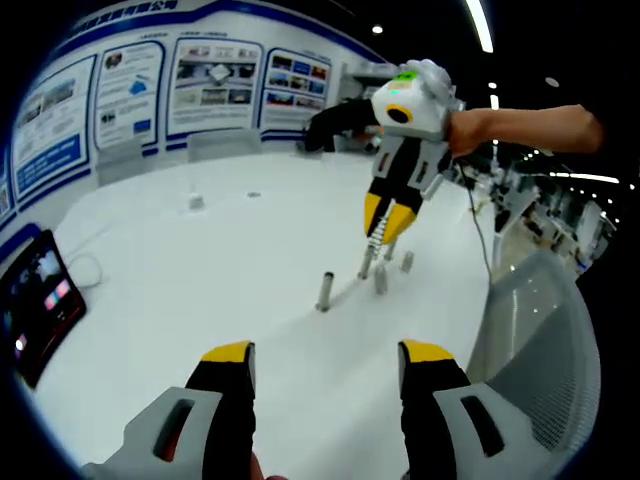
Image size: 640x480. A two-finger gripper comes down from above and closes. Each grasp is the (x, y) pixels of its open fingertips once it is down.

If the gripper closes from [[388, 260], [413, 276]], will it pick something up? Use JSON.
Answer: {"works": false, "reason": "slips"}

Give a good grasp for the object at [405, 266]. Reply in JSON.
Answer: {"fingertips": [[397, 259], [416, 266]]}

